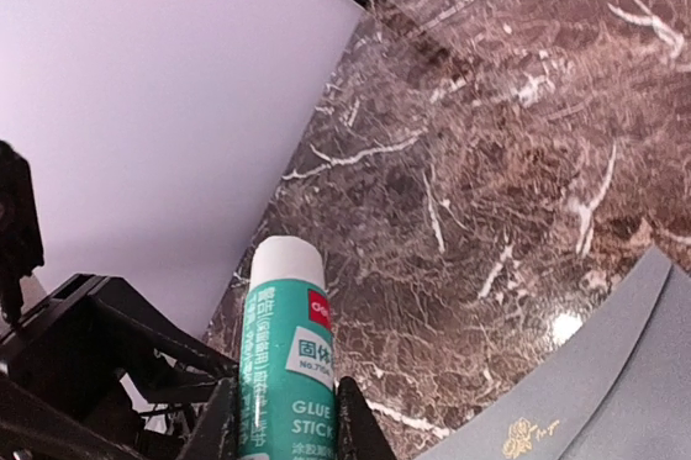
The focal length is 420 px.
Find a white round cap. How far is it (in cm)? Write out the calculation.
Location: (284, 257)
Endpoints: (252, 263), (322, 263)
Apparent span = 322 − 252 = 70 px
Real span ≈ 2.0 cm
Depth = focal length × real span / apparent span = 420 × 2.0 / 70 = 12.0 cm
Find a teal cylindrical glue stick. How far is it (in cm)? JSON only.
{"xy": [286, 429], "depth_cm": 7.3}
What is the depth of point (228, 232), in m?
0.659
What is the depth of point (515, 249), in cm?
23.9
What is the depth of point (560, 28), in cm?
27.3
